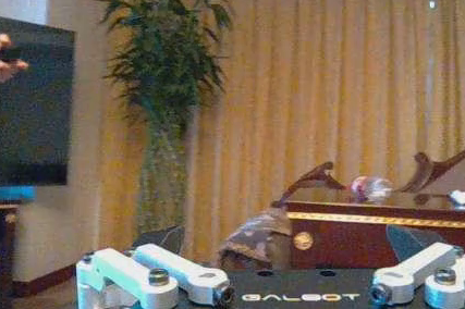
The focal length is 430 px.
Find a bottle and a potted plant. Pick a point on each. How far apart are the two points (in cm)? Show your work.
Bottle: at (374, 188), depth ≈ 115.8 cm
Potted plant: at (174, 19), depth ≈ 276.4 cm
Difference in the image plane ≈ 125.4 cm
Depth difference = 276.4 - 115.8 = 160.6 cm
Straight-line distance = √(difference in the image plane² + depth difference²) = √(125.4² + 160.6²) = 203.8 cm
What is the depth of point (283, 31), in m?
3.248
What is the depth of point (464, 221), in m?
1.001
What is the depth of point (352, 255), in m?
1.048
